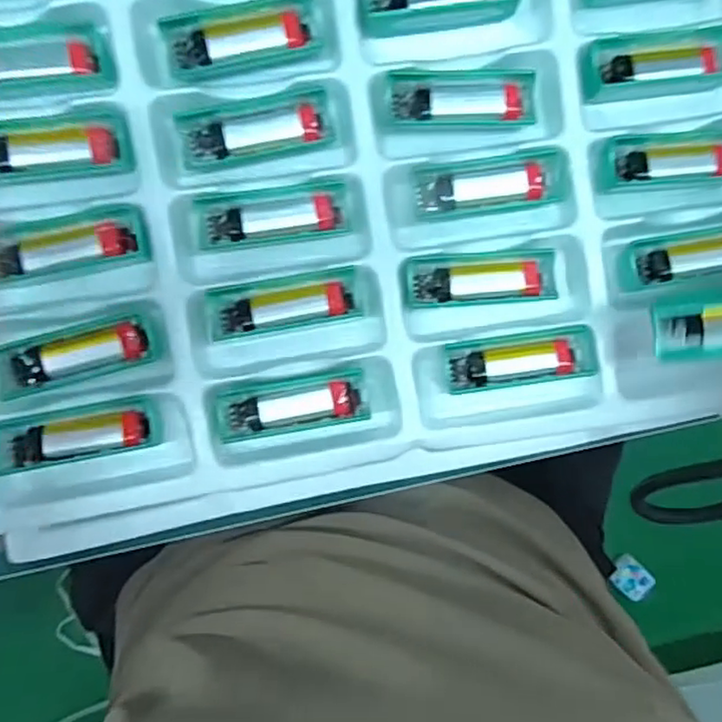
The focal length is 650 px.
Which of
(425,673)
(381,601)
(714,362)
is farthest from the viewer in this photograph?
(714,362)

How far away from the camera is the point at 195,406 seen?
34.6cm

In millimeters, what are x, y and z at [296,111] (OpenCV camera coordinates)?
(-32, -130, 349)

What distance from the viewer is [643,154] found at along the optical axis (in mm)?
350

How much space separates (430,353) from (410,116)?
0.425 ft

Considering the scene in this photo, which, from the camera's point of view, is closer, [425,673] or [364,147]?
[425,673]

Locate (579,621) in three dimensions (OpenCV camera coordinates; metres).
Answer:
(0.114, 0.135, 0.322)

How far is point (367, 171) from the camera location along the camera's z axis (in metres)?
0.348

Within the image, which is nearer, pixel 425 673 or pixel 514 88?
pixel 425 673

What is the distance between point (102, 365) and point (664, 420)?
0.321m

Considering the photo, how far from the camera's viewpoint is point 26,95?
341 mm

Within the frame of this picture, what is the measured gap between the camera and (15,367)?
1.162 ft

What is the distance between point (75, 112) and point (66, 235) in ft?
0.200

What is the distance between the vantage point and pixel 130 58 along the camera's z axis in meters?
0.343

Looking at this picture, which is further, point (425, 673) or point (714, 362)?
point (714, 362)

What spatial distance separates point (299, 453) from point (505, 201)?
17.8 centimetres

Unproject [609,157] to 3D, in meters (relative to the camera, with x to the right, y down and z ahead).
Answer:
(0.136, -0.110, 0.345)

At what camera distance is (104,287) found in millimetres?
346

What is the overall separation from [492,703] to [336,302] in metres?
0.205

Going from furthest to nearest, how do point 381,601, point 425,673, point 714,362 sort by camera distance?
point 714,362
point 381,601
point 425,673

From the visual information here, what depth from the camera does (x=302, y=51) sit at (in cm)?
34.9

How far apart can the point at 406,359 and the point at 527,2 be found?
20.6 cm

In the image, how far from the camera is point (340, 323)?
356 millimetres
